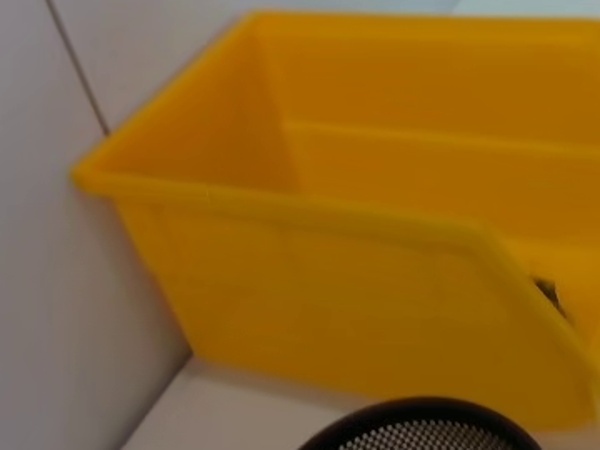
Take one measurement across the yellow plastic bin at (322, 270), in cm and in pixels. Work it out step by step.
Physical size ≈ 16.9 cm
Edge pixels: (344, 389), (416, 17)
Size in pixels = √((416 - 344)² + (389 - 17)²) = 379 px
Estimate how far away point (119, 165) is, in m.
0.42
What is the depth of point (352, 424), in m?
0.30
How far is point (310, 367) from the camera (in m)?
0.44
